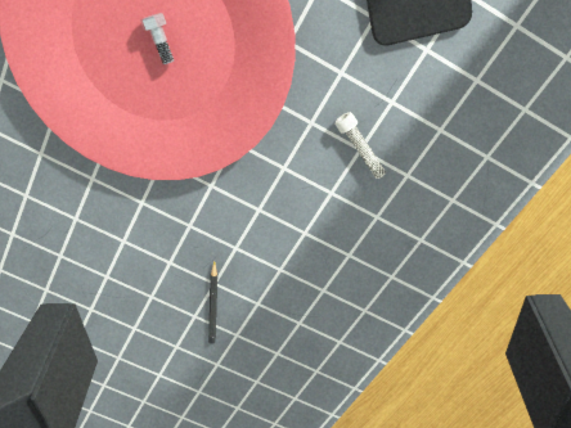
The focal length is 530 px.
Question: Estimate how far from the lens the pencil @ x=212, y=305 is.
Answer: 50.9 centimetres

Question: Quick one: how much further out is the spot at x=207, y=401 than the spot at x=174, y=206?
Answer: 11.6 centimetres

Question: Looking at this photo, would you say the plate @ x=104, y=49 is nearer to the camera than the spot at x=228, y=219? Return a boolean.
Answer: true

